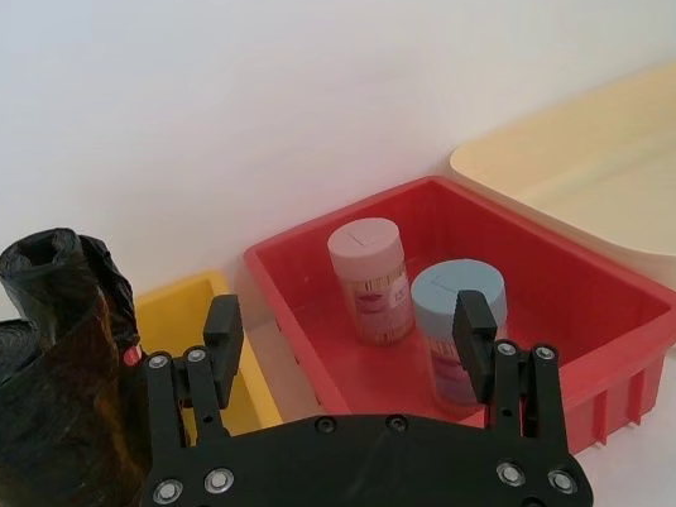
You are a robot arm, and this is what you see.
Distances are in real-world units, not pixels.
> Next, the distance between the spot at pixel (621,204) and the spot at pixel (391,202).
8.6 inches
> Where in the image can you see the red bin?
(632,360)
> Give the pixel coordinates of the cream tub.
(525,152)
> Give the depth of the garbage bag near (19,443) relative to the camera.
6.3 inches
